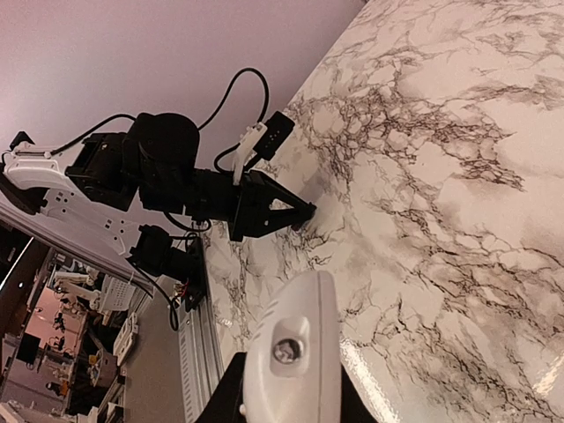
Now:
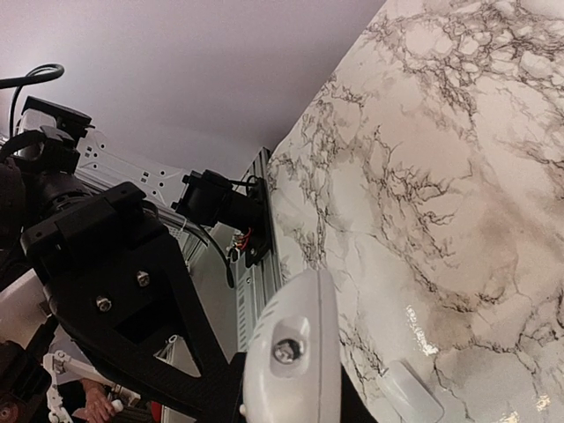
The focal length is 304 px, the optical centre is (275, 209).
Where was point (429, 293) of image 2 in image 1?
hidden
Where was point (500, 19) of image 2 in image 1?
[380, 103]
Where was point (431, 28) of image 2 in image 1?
[332, 110]
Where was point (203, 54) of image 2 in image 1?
hidden
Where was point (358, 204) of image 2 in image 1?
[269, 254]
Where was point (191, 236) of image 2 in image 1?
[137, 290]
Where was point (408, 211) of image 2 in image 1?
[302, 257]
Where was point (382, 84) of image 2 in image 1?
[292, 157]
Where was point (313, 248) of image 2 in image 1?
[237, 291]
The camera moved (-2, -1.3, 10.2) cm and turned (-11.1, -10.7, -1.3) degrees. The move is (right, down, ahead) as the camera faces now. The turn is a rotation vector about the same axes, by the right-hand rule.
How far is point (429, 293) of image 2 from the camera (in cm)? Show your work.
Match in image 1: hidden, so can't triangulate
Estimated depth ≈ 20.3 cm
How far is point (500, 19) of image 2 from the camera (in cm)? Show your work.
Match in image 1: (380, 103)
Lens distortion: too large to triangulate
Estimated depth ≈ 20.7 cm
